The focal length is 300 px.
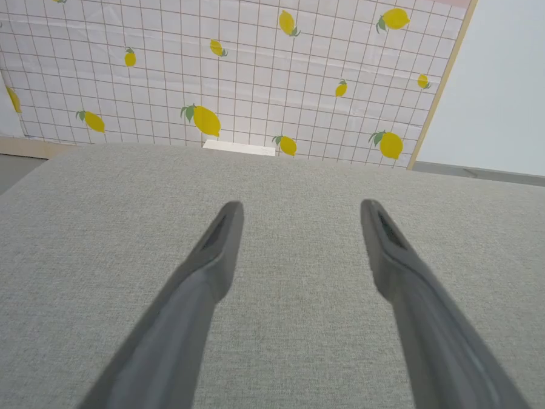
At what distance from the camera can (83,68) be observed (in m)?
0.828

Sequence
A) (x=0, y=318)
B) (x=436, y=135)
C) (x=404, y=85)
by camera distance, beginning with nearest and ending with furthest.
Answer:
(x=0, y=318), (x=404, y=85), (x=436, y=135)

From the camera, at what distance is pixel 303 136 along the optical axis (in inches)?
36.64

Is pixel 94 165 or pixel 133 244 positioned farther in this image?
pixel 94 165

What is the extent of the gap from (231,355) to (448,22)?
935 millimetres

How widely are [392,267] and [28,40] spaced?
109.0 cm

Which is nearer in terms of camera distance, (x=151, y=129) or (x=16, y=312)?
(x=16, y=312)

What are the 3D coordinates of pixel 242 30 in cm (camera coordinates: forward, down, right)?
(75.7, -45.9, -7.8)

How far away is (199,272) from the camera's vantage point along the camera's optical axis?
0.080 metres

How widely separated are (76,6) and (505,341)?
3.440ft

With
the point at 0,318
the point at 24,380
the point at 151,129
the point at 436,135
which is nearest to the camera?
the point at 24,380

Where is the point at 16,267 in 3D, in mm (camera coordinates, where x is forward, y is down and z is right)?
(239, 49, -201)

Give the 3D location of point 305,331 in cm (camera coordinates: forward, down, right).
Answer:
(21.1, 8.9, 2.4)

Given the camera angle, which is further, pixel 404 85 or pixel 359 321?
pixel 404 85

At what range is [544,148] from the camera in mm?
1123

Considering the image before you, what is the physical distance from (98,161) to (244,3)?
58.1 centimetres

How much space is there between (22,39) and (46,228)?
0.833 metres

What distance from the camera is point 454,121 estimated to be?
106.7 cm

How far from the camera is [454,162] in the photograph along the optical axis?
117.1cm

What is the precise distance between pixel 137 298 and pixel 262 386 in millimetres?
108

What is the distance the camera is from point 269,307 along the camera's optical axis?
22.3cm

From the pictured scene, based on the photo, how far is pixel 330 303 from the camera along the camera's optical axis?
22.9 cm

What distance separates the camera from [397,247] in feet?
0.282
